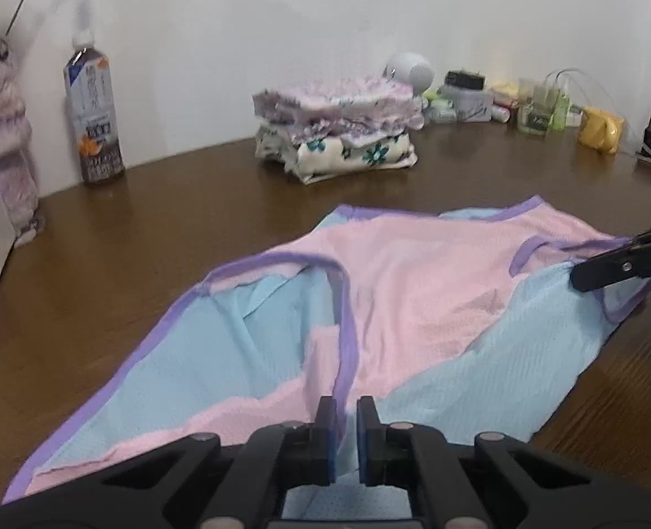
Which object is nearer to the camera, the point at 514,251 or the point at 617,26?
the point at 514,251

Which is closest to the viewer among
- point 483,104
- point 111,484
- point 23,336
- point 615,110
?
point 111,484

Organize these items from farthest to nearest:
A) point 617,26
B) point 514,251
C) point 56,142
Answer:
point 617,26 > point 56,142 > point 514,251

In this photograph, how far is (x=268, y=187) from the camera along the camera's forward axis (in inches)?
18.46

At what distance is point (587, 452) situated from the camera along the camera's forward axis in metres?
0.180

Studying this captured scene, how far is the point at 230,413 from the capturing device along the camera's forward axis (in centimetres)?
20.6

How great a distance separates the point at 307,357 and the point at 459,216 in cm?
24.3

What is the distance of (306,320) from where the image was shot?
266mm

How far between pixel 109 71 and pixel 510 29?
0.851m

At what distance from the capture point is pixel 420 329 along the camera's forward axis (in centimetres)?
25.8

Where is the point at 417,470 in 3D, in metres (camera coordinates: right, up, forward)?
(0.019, -0.043, 0.078)

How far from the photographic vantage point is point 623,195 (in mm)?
514

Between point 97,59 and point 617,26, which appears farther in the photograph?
point 617,26

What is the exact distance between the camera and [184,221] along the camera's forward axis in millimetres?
403

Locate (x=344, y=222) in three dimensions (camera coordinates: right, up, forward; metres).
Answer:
(0.017, 0.038, 0.370)

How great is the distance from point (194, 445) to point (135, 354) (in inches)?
6.95

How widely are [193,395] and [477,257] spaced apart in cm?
24.0

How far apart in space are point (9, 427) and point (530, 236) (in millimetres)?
441

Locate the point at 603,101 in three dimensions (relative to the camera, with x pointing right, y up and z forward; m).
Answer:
(0.952, 0.603, 1.139)

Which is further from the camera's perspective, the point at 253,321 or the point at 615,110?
the point at 615,110

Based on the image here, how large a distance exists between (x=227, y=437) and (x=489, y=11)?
3.152 ft

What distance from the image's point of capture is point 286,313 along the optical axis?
27.2 centimetres

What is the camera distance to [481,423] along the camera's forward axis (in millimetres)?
189
